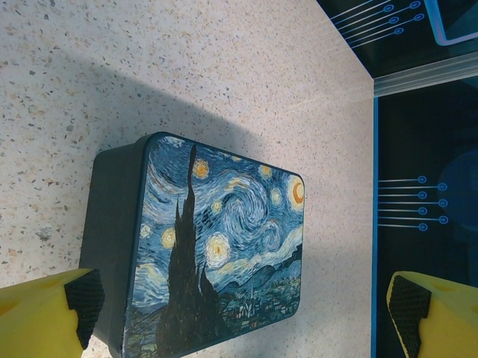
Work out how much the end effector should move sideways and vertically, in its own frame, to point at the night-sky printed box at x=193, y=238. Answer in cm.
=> Left 3.1 centimetres, then down 4.1 centimetres
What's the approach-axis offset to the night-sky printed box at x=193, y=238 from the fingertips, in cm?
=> 7.4 centimetres
